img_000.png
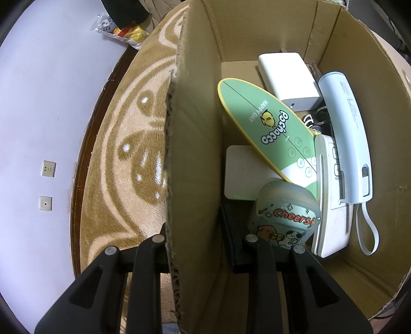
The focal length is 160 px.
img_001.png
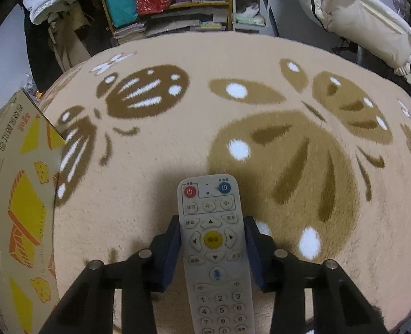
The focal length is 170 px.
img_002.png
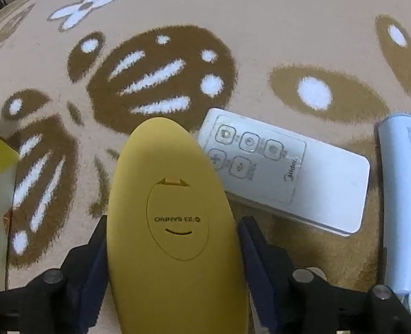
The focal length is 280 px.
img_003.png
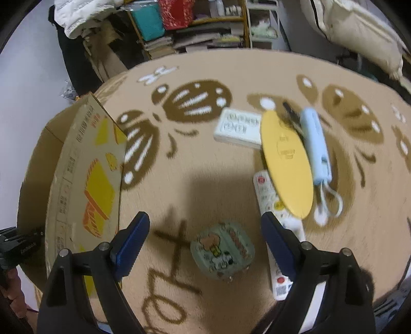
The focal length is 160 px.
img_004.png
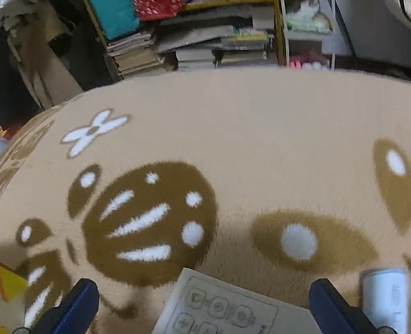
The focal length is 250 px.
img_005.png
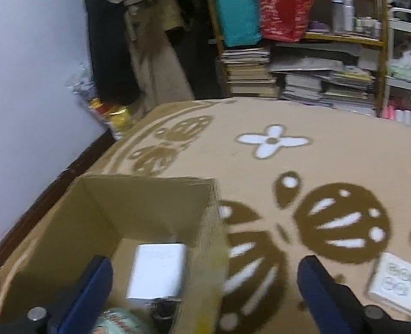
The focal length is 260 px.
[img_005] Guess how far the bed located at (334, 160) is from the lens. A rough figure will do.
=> 34 cm
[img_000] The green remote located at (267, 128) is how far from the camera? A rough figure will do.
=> 11 cm
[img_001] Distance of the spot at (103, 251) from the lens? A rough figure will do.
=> 12 cm
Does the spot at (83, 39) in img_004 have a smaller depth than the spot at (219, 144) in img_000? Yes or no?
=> No
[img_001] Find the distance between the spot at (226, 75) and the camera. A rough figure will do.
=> 21 cm
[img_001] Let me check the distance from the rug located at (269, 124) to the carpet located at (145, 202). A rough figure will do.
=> 14 cm
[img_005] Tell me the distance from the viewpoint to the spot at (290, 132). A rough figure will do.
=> 42 cm
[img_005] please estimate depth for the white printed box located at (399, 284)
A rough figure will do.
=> 18 cm
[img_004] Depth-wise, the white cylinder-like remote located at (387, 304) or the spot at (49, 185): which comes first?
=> The white cylinder-like remote located at (387, 304)
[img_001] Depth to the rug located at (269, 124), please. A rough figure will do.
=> 17 cm
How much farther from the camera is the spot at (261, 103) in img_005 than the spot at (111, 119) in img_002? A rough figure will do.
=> 32 cm
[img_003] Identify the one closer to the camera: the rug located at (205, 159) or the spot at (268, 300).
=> The spot at (268, 300)
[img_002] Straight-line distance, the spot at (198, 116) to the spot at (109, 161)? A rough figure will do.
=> 7 cm
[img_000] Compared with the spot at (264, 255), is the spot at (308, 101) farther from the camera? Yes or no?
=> Yes
